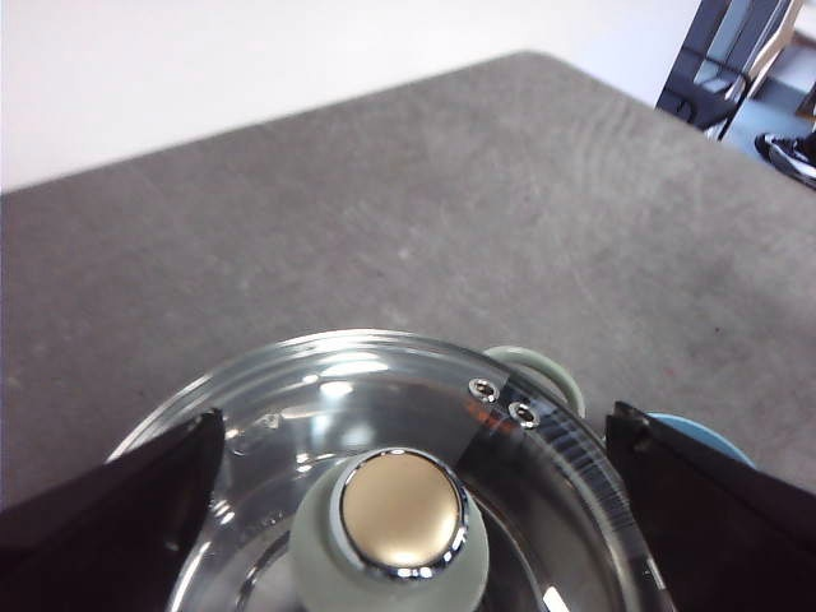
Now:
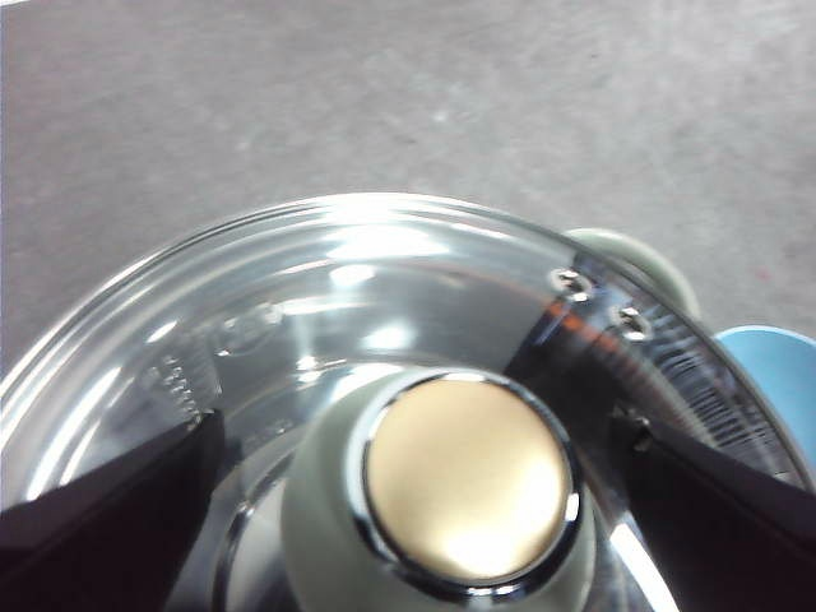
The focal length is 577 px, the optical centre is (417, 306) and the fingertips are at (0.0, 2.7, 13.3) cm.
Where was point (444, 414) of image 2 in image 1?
[387, 474]
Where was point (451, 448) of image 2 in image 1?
[391, 493]
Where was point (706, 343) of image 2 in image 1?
[580, 423]
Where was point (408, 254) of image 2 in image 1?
[374, 372]
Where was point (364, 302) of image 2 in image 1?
[342, 408]
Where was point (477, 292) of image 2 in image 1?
[422, 398]
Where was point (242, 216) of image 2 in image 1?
[255, 352]
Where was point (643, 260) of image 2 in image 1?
[545, 368]
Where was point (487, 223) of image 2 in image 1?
[429, 347]
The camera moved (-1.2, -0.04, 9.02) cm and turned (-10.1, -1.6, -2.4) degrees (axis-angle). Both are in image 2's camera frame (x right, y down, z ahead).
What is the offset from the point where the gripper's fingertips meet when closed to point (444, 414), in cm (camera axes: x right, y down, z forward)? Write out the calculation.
In image 1: (387, 474)
Lens distortion: small
Corrected for the turn = (387, 474) rotated by (10.1, 1.6, 2.4) degrees = (399, 367)
Shift in y = 367 - 414 = -47 px
Pixels from centre = 367 - 306 = 61 px
Depth = (focal length · move down - pixels from centre · move ahead) / shift = (577 · (-0.04) - 61 · 9.02) / (-47) = (-23.08 - 550.22) / (-47) = -573.3 / (-47) = 12.2 cm
Right of the camera = (x - centre x) · depth / focal length = (444 - 417) · 12.2 / 577 = 0.6 cm
Down from the camera = (y - centre y) · depth / focal length = (414 - 306) · 12.2 / 577 = 2.3 cm
From the fingertips = (right, down, depth) - fingertips = (0.6, 2.3, 12.2) - (0.0, 2.7, 13.3) = (0.6, -0.4, -1.1) cm
Is that point where the fingertips would close? yes
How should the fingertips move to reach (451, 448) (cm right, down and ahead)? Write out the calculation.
In image 1: (391, 493)
Lens distortion: small
Corrected for the turn = (391, 493) rotated by (10.1, 1.6, 2.4) degrees = (402, 385)
Shift in y = 385 - 448 = -63 px
Pixels from centre = 385 - 306 = 79 px
Depth = (focal length · move down - pixels from centre · move ahead) / shift = (577 · (-0.04) - 79 · 9.02) / (-63) = (-23.08 - 712.58) / (-63) = -735.66 / (-63) = 11.7 cm
Right of the camera = (x - centre x) · depth / focal length = (451 - 417) · 11.7 / 577 = 0.7 cm
Down from the camera = (y - centre y) · depth / focal length = (448 - 306) · 11.7 / 577 = 2.9 cm
From the fingertips = (right, down, depth) - fingertips = (0.7, 2.9, 11.7) - (0.0, 2.7, 13.3) = (0.7, 0.2, -1.6) cm
Is that point where the fingertips would close? yes
